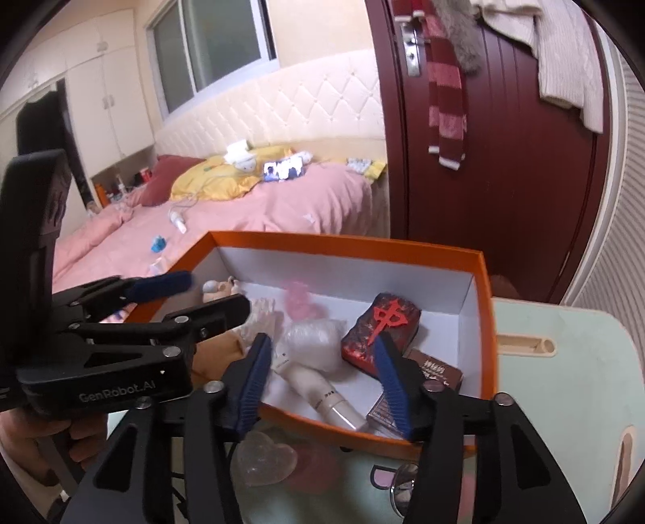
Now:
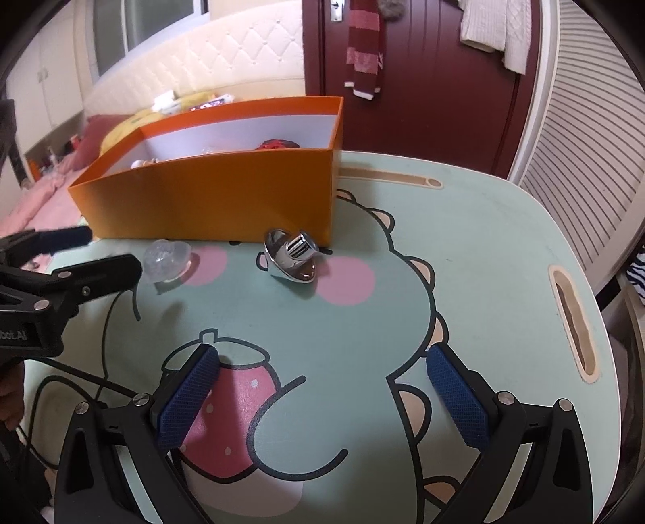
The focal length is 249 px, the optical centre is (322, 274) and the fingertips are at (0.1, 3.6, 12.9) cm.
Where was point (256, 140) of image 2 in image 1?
[366, 288]
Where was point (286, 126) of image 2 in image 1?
[403, 277]
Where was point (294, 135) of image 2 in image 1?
[413, 290]
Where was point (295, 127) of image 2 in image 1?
[416, 280]
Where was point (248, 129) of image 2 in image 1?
[354, 273]
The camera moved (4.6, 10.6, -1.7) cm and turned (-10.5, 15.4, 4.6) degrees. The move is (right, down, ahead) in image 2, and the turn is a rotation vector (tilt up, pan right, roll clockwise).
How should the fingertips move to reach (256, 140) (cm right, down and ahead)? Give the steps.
Match in image 1: (366, 288)
Lens distortion: too large to triangulate
Depth ≈ 21.5 cm
Right of the camera ≈ -6.5 cm
Down from the camera ≈ -13.3 cm
Offset = (right, down, depth) - fingertips = (-6.5, -13.3, 21.5) - (0.1, 3.6, 12.9) = (-6.6, -16.9, 8.6) cm
Would the fingertips close on that exact spot? no
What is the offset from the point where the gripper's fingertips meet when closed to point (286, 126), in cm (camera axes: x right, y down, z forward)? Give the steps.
Match in image 1: (403, 277)
Lens distortion: too large to triangulate
Depth ≈ 20.4 cm
Right of the camera ≈ -3.4 cm
Down from the camera ≈ -14.0 cm
Offset = (right, down, depth) - fingertips = (-3.4, -14.0, 20.4) - (0.1, 3.6, 12.9) = (-3.5, -17.6, 7.5) cm
Would the fingertips close on that exact spot? no
